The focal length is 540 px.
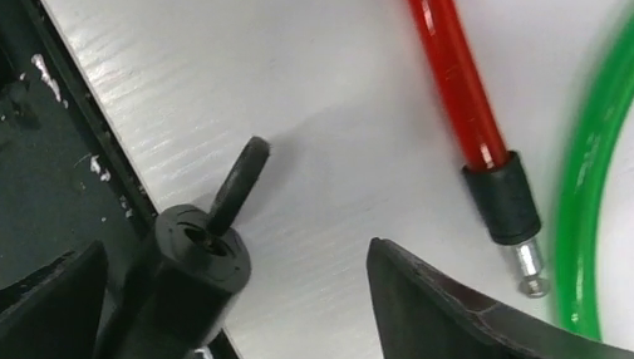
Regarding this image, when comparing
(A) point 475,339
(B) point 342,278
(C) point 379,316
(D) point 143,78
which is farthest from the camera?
(B) point 342,278

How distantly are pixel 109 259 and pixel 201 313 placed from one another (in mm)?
55

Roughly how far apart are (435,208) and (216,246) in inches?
2.95

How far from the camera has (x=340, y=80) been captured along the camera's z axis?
0.566 feet

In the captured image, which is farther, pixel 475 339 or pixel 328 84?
pixel 328 84

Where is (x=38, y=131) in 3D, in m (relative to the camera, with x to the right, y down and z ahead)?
(-0.087, -0.015, 0.160)

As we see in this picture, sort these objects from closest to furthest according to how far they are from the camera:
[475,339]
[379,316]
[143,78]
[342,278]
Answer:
[475,339]
[379,316]
[143,78]
[342,278]

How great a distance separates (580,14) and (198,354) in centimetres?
16.3

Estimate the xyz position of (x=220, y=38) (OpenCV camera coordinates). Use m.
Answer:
(-0.030, -0.043, 0.165)

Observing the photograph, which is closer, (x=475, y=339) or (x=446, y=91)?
(x=475, y=339)

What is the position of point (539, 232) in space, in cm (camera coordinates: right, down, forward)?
(7.2, 1.8, 18.9)

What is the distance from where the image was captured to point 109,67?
16.1cm

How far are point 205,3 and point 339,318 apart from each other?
0.365ft

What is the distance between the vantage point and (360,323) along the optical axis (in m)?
0.187

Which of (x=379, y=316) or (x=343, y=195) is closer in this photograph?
(x=379, y=316)

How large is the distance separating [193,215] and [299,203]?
3.6 cm

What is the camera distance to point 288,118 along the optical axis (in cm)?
17.2

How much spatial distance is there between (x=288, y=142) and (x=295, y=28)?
3.5cm

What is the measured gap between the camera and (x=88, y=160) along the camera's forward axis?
164 millimetres

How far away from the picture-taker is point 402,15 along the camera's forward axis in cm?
17.2

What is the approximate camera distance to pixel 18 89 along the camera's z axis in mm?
157

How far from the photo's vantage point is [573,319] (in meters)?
0.188

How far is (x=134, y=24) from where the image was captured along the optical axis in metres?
0.161
